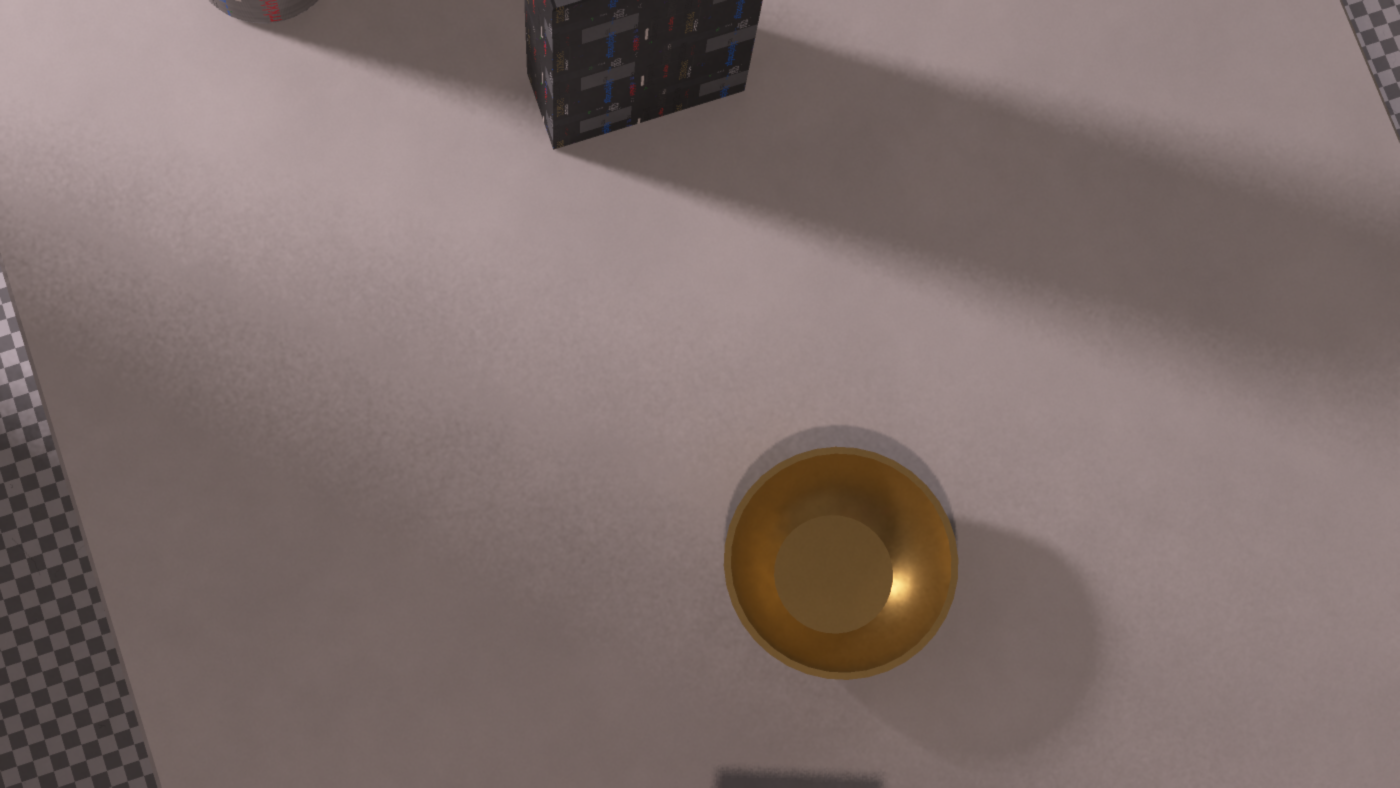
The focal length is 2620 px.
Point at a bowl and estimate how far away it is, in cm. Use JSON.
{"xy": [841, 563], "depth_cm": 113.1}
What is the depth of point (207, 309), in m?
1.15
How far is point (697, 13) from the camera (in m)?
1.06
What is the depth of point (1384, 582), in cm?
114.6
